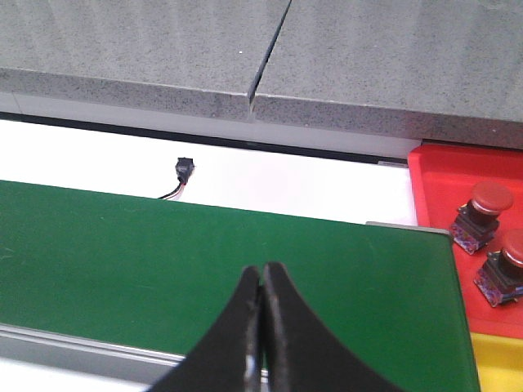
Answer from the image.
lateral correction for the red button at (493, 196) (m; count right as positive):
+0.222
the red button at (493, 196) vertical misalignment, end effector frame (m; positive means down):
+0.076
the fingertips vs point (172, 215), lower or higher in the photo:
lower
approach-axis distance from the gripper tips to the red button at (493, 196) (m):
0.270
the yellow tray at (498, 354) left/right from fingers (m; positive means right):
+0.200
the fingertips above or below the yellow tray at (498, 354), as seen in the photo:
above
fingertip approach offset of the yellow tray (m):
0.176
